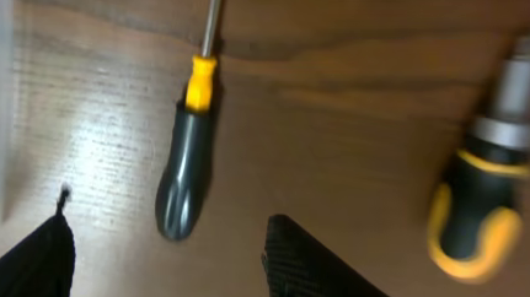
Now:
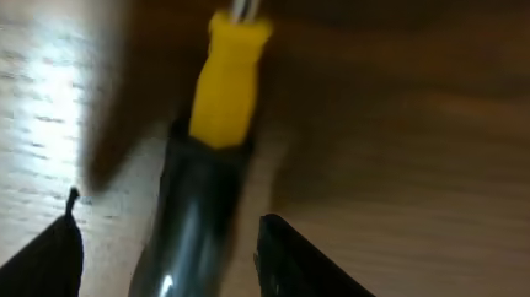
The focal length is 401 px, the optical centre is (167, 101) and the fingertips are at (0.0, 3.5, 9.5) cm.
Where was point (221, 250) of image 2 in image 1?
[205, 161]
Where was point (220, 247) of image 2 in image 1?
[205, 159]
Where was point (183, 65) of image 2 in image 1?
[183, 76]
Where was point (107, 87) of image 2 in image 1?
[148, 88]
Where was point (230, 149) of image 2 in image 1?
[204, 112]
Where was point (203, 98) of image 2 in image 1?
[191, 89]
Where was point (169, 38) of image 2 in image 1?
[176, 64]
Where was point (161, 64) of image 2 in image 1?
[173, 76]
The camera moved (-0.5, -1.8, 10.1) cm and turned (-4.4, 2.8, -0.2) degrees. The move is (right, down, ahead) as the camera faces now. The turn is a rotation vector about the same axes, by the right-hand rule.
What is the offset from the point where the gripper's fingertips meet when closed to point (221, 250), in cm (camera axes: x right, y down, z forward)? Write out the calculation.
Same point in image 1: (205, 161)
Lens distortion: small
With the camera's turn undone = (205, 161) rotated by (4.4, -2.8, 0.2) degrees = (185, 130)
Shift in y = 130 - 250 = -120 px
Pixels from centre = 130 - 101 = 29 px
Depth = (focal length · move down - pixels from centre · move ahead) / shift = (401 · (-1.8) - 29 · 10.1) / (-120) = (-721.8 - 292.9) / (-120) = -1014.7 / (-120) = 8.5 cm
Right of the camera = (x - centre x) · depth / focal length = (221 - 167) · 8.5 / 401 = 1.1 cm
Down from the camera = (y - centre y) · depth / focal length = (250 - 101) · 8.5 / 401 = 3.2 cm
Offset = (right, down, depth) - fingertips = (1.1, 3.2, 8.5) - (0.0, 3.5, 9.5) = (1.1, -0.3, -1.0) cm
Is that point where the fingertips would close? yes
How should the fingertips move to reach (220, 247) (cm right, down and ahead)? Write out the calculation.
Same point in image 1: (205, 159)
Lens distortion: small
With the camera's turn undone = (205, 159) rotated by (4.4, -2.8, 0.2) degrees = (185, 128)
Shift in y = 128 - 247 = -119 px
Pixels from centre = 128 - 101 = 27 px
Depth = (focal length · move down - pixels from centre · move ahead) / shift = (401 · (-1.8) - 27 · 10.1) / (-119) = (-721.8 - 272.7) / (-119) = -994.5 / (-119) = 8.4 cm
Right of the camera = (x - centre x) · depth / focal length = (220 - 167) · 8.4 / 401 = 1.1 cm
Down from the camera = (y - centre y) · depth / focal length = (247 - 101) · 8.4 / 401 = 3.1 cm
Offset = (right, down, depth) - fingertips = (1.1, 3.1, 8.4) - (0.0, 3.5, 9.5) = (1.1, -0.4, -1.1) cm
Is that point where the fingertips would close? yes
